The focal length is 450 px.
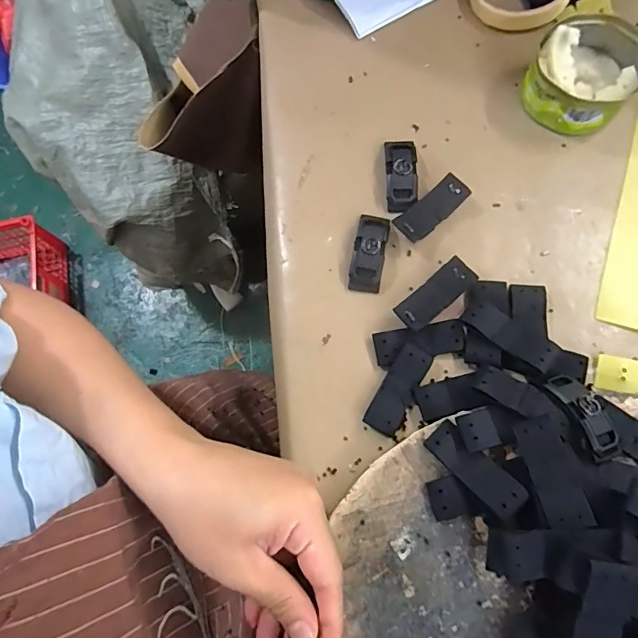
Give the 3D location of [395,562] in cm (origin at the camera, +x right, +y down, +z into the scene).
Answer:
(5.0, 15.9, 30.0)

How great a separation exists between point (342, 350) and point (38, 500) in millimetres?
215

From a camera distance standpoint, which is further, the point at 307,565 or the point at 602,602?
the point at 602,602

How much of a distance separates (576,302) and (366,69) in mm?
276

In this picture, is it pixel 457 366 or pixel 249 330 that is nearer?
pixel 457 366

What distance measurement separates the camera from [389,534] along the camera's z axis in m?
0.305

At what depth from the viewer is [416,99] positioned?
407 millimetres

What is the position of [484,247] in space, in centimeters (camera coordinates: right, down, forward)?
(13.3, -5.8, 36.9)

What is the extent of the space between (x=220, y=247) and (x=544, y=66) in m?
0.625

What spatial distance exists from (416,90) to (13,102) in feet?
2.600

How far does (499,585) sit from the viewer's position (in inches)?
11.68

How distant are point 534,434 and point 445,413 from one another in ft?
0.185

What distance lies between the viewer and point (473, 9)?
16.80 inches

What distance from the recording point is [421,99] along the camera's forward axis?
1.337 ft

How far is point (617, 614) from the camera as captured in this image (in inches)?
10.22

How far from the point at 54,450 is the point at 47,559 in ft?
0.193

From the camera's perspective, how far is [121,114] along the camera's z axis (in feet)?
2.471

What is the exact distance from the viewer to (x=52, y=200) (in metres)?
1.220

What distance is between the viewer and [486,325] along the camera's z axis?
33.7cm

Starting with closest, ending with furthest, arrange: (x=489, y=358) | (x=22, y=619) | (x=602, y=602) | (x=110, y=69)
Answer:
(x=22, y=619) → (x=602, y=602) → (x=489, y=358) → (x=110, y=69)

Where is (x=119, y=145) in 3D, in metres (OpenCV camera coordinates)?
(-0.347, -0.301, 0.760)

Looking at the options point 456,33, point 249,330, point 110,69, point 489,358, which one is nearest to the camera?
point 489,358

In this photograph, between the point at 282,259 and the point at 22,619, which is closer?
the point at 22,619
